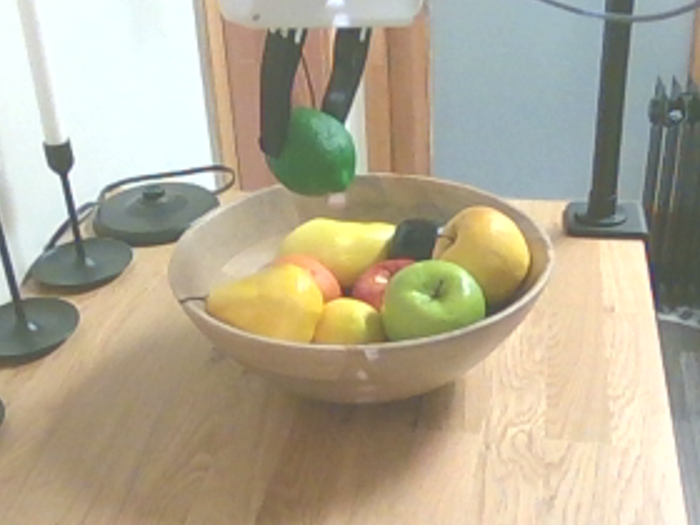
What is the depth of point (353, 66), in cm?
77.5
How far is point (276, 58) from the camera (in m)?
0.72
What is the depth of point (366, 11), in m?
0.75
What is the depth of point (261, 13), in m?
0.66
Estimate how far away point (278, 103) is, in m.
0.73
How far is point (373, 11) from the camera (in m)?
0.75
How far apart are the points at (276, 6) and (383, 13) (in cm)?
12.5
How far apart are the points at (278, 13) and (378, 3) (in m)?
0.11
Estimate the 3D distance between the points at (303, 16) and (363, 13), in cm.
6.9
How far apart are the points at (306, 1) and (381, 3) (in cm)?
8.8
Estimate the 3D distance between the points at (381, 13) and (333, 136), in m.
0.10
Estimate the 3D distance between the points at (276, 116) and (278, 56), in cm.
4.7
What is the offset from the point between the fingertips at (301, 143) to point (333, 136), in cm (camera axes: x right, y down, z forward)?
2.6, -0.8, 1.1
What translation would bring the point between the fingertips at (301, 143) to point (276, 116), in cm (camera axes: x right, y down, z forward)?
-1.8, -1.5, -4.1
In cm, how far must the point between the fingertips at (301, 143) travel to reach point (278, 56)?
8.6
